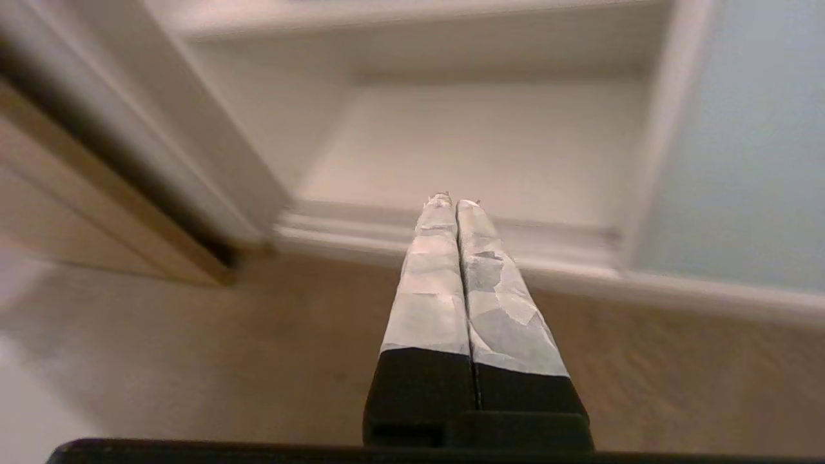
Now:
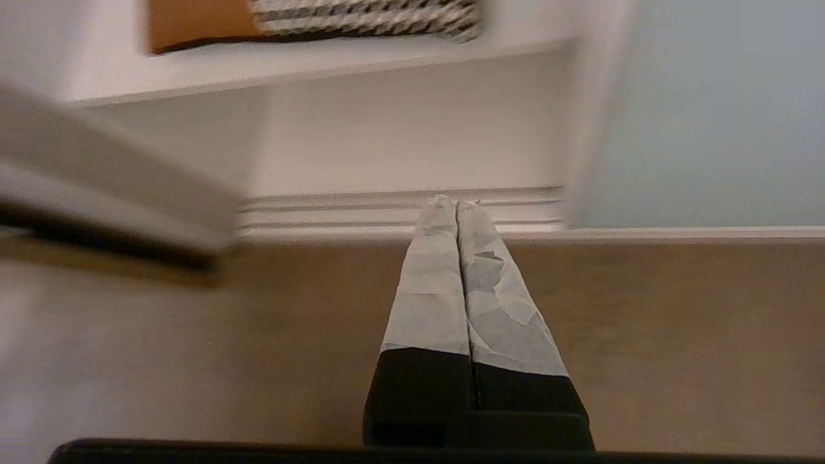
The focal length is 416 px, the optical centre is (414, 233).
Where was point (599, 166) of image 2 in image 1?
[683, 140]
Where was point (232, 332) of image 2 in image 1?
[232, 332]
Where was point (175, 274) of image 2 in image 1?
[199, 251]
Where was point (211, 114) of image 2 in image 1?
[286, 105]
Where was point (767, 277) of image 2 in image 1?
out of view
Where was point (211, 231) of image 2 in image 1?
[248, 212]
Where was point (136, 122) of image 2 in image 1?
[220, 76]
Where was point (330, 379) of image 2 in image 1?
[321, 402]
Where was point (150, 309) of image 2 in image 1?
[159, 296]
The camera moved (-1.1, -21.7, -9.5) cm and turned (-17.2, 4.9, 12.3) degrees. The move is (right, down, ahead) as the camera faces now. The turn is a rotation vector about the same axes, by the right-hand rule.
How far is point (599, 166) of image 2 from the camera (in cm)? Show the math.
Same point in image 1: (683, 140)
Lens distortion: small
Corrected for the turn = (683, 140) rotated by (17.2, -4.9, -12.3) degrees = (627, -55)
Disparity in y = -55 - 166 = -221 px
Pixels from centre = -55 - 233 = -288 px
Depth = (focal length * move down - pixels from centre * move ahead) / disparity = (416 * (-21.7) - (-288) * (-9.5)) / (-221) = (-9027.2 - 2736) / (-221) = -11763.2 / (-221) = 53.2 cm
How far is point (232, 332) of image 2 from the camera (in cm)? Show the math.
Same point in image 1: (232, 332)
Lens distortion: small
Corrected for the turn = (232, 332) rotated by (17.2, -4.9, -12.3) degrees = (209, 248)
Disparity in y = 248 - 332 = -84 px
Pixels from centre = 248 - 233 = 15 px
Depth = (focal length * move down - pixels from centre * move ahead) / disparity = (416 * (-21.7) - 15 * (-9.5)) / (-84) = (-9027.2 - (-142.5)) / (-84) = -8884.7 / (-84) = 105.8 cm
